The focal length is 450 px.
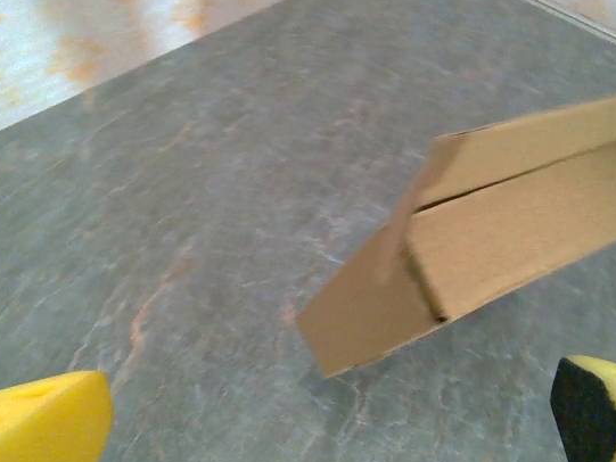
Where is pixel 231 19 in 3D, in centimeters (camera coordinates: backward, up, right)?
(-56.0, 26.8, -9.7)

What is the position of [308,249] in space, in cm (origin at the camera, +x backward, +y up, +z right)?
(-38.1, -1.6, 0.0)

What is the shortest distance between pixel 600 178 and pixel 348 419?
8.53 inches

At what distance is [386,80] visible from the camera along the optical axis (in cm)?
50.7

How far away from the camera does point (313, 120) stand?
0.469 m

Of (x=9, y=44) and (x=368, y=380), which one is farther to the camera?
(x=9, y=44)

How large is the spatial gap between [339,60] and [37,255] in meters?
0.374

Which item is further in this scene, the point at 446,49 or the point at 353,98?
the point at 446,49

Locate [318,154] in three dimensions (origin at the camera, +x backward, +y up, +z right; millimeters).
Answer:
(-442, 76, 10)

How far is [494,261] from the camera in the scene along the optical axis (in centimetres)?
16.2

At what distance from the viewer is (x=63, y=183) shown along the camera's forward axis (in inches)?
16.40

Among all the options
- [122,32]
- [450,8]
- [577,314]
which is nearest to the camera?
[577,314]

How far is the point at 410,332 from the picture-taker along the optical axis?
0.547 feet

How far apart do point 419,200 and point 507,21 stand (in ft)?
1.834

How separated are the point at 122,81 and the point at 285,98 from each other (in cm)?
18.3

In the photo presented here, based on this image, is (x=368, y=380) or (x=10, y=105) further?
(x=10, y=105)

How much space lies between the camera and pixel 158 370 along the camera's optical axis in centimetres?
32.5

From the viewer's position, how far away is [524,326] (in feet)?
1.135

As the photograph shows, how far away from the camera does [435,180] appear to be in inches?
5.62

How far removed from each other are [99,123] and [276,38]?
0.766 feet

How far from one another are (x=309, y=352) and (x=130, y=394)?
0.417ft

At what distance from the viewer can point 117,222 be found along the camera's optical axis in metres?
0.394

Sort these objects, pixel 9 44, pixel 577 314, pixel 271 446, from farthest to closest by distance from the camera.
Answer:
pixel 9 44 > pixel 577 314 > pixel 271 446
